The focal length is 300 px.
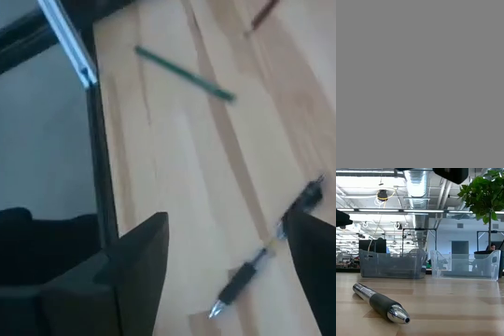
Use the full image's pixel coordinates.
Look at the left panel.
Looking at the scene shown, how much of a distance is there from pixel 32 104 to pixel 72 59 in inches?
5.32

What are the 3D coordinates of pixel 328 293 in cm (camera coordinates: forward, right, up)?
(7.5, 4.2, -3.3)

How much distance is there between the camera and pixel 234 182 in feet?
0.906

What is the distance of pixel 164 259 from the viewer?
3.83 inches

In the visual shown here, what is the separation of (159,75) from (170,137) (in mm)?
88

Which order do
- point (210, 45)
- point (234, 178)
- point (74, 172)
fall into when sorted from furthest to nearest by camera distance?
point (74, 172) > point (210, 45) > point (234, 178)

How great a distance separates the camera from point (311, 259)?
84mm

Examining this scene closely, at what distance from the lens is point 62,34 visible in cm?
39.3

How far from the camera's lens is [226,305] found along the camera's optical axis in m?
0.243

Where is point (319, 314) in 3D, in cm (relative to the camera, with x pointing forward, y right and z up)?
(8.0, 4.2, -4.1)

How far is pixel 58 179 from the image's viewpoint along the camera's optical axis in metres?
0.419

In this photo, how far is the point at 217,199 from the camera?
278 mm

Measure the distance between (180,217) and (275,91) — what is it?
153mm

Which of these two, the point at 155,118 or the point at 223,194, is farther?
the point at 155,118

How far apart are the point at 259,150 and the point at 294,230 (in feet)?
0.623

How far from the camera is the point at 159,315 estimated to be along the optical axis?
0.870ft

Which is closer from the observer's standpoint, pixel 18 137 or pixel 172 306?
pixel 172 306
